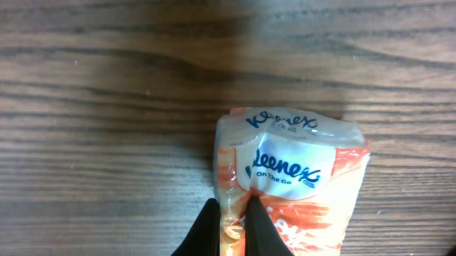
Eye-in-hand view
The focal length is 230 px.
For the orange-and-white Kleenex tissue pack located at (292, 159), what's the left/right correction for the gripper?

2.3 cm to the right, approximately.

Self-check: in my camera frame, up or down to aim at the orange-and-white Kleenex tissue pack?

In the picture, up.

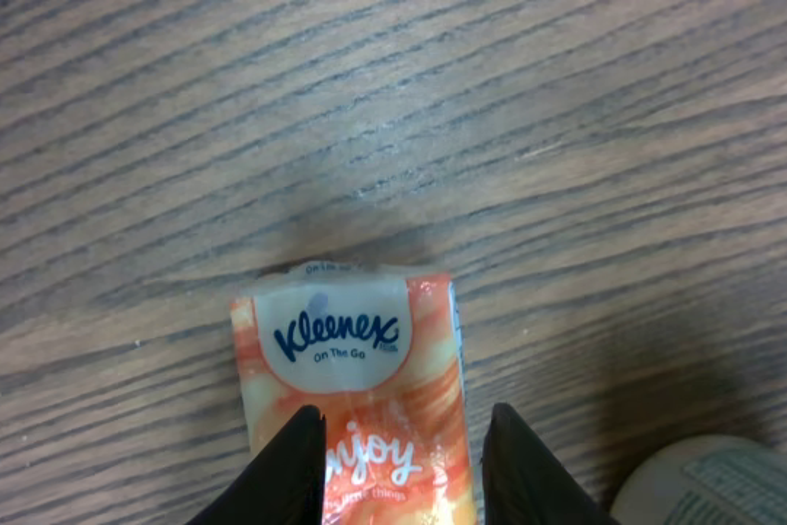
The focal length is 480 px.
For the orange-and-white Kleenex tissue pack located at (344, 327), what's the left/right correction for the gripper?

1.1 cm to the left, approximately.

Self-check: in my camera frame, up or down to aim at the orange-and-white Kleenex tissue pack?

In the picture, up.

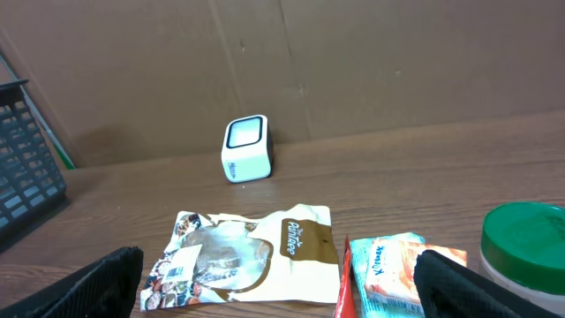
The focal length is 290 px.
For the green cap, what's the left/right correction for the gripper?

16.5 cm to the right, approximately.

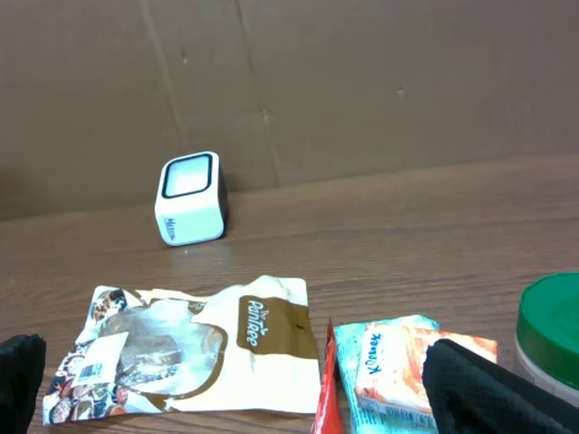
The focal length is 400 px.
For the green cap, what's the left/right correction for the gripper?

16.4 cm to the right, approximately.

